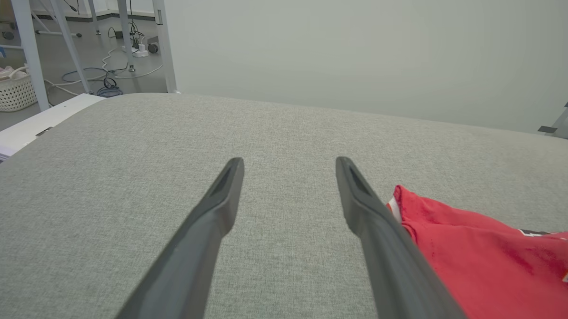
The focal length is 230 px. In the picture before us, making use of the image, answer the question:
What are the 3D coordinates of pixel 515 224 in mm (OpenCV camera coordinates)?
(246, 70, 243)

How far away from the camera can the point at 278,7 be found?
21.09 inches

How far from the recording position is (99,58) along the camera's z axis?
1.527m

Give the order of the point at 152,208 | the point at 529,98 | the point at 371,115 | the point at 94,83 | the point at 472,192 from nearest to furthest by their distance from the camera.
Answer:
the point at 152,208 < the point at 472,192 < the point at 371,115 < the point at 529,98 < the point at 94,83

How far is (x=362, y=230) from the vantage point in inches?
3.10

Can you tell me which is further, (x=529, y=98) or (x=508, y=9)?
(x=529, y=98)

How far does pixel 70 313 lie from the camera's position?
14.8 centimetres

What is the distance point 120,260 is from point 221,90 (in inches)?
22.72

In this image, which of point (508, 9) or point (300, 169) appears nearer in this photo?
point (300, 169)

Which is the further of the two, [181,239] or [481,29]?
[481,29]

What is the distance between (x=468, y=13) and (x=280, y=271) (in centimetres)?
70.3

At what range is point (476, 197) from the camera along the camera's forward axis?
0.885ft

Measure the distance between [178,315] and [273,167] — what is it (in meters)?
0.221

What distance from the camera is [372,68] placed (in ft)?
2.023

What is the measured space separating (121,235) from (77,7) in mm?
2852

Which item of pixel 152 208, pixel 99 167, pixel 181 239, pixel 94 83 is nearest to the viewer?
pixel 181 239

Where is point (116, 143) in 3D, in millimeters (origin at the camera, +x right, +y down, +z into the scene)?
(-211, -20, 284)

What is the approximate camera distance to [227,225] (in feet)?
0.273

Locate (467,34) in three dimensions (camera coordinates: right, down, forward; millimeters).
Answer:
(452, -309, 550)

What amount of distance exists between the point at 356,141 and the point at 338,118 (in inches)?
3.22

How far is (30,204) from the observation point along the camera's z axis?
20.4 centimetres

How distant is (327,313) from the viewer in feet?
0.553

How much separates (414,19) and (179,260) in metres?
0.687
